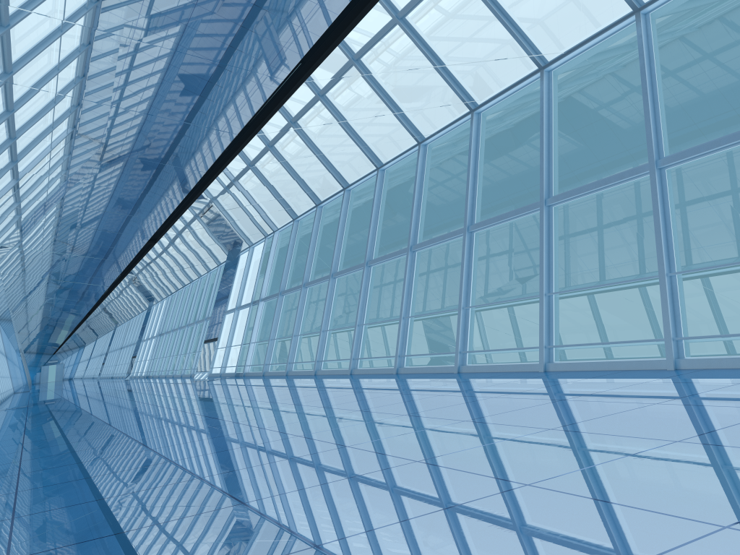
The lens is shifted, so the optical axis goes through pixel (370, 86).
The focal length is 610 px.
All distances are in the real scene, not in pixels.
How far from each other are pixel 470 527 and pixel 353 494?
2.89ft

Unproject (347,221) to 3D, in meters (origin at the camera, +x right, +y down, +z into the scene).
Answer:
(-1.45, 8.56, 38.89)

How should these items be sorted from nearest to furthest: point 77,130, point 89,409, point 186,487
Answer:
point 186,487, point 77,130, point 89,409

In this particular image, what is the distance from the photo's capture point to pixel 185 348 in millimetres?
47284

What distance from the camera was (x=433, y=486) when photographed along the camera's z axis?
9.47ft

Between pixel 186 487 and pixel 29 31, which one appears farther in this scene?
pixel 29 31

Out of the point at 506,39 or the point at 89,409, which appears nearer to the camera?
the point at 506,39

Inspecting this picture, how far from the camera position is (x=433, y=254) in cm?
3983

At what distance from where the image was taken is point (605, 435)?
3.55 metres

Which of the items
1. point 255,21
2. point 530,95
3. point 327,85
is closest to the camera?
point 255,21

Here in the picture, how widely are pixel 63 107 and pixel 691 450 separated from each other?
7.90 meters

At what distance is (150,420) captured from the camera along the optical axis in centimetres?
806

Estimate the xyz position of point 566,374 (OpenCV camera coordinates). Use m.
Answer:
(2.33, 3.40, 7.23)

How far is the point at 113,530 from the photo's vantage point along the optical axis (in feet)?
9.30

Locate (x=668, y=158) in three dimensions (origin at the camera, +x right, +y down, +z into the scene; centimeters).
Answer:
(359, 86, 736)

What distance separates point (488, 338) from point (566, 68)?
2555cm

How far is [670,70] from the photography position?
184 feet

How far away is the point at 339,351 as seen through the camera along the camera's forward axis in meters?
32.7

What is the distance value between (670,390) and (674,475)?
278 centimetres

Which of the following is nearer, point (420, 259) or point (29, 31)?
point (29, 31)

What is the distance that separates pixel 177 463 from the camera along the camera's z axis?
175 inches

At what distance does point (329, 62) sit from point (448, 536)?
5.13 metres

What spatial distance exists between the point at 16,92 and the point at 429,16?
5.44 meters
